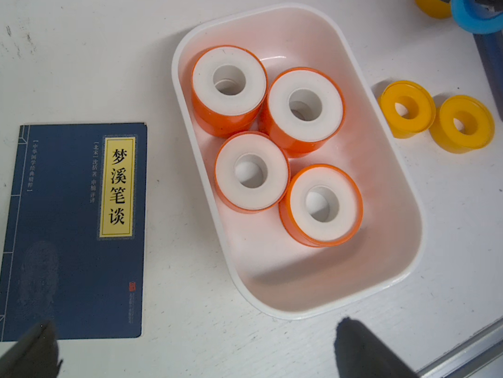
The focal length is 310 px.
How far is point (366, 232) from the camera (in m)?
0.301
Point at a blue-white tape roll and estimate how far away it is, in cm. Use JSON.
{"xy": [466, 10], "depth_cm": 27.4}
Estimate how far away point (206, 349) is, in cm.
27.4
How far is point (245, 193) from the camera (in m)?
0.284
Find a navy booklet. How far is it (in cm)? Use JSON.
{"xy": [74, 232], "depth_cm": 28.8}
